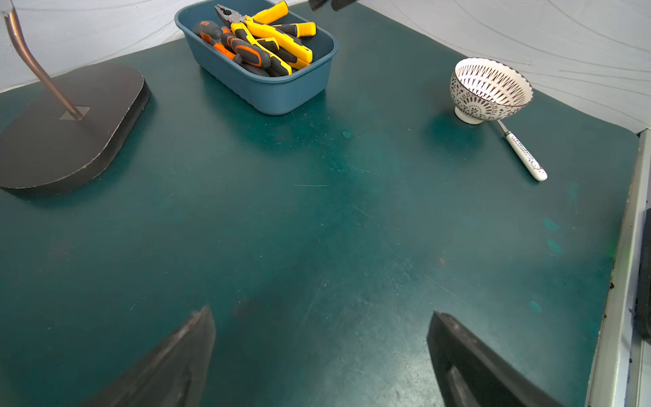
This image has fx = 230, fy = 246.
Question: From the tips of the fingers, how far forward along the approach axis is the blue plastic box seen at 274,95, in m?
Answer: 0.270 m

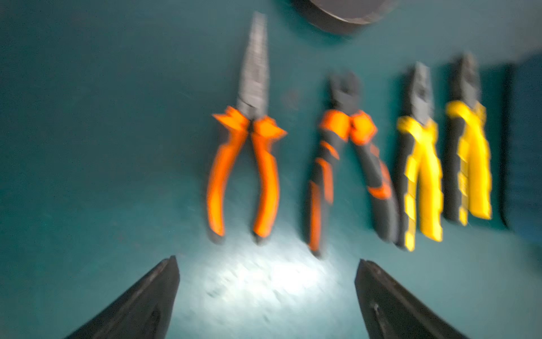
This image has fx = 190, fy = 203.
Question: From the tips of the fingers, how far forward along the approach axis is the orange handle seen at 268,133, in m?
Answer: 0.078 m

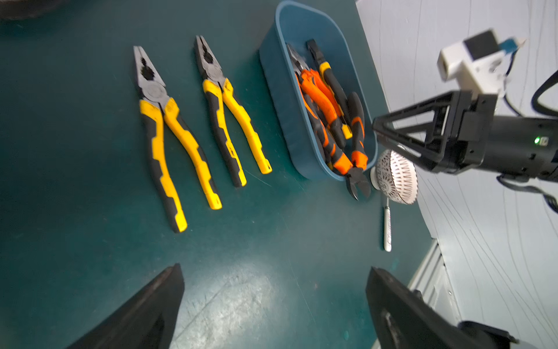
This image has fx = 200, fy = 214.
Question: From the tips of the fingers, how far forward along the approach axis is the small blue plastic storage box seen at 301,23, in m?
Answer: 0.310 m

